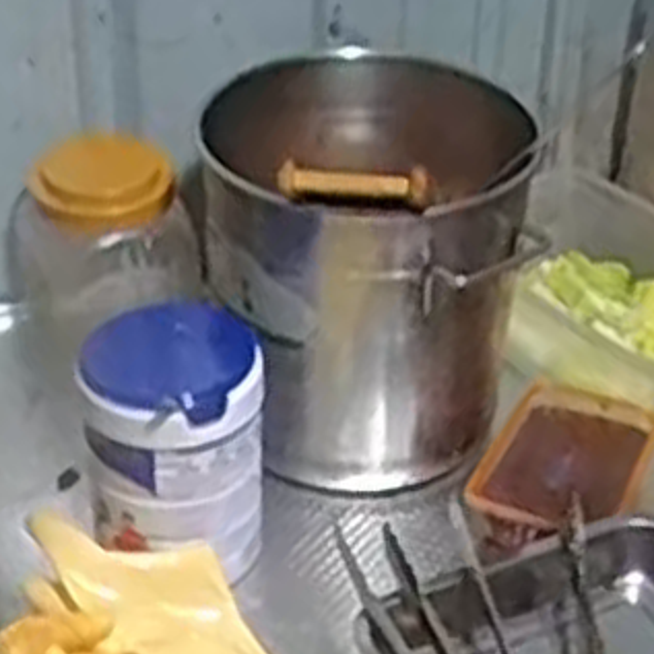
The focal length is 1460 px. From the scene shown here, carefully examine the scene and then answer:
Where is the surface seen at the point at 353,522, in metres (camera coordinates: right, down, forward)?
(0.021, 0.151, 1.116)

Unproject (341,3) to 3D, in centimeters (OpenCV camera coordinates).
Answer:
(1.2, -27.6, 127.7)

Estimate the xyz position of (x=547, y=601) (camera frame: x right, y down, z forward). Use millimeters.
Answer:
(159, 198, 1045)

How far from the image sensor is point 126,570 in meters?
0.982

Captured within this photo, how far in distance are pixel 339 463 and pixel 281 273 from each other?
0.573ft

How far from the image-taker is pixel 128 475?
98.4 cm

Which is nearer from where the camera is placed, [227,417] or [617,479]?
[227,417]

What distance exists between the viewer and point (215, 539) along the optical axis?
1027 mm

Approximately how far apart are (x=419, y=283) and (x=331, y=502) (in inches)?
8.09

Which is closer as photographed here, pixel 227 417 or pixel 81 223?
pixel 227 417

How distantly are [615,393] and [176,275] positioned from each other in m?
0.364

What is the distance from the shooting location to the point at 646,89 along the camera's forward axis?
133.4 cm

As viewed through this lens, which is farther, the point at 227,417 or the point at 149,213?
the point at 149,213

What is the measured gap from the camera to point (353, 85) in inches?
43.32

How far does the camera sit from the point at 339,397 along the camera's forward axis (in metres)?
1.104

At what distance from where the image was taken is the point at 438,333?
1.119m

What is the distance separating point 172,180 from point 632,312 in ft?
1.359

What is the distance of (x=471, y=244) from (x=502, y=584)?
247mm

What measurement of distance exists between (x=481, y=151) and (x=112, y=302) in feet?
1.054

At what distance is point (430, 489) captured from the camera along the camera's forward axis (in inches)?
44.73

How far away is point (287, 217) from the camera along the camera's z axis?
3.305 feet
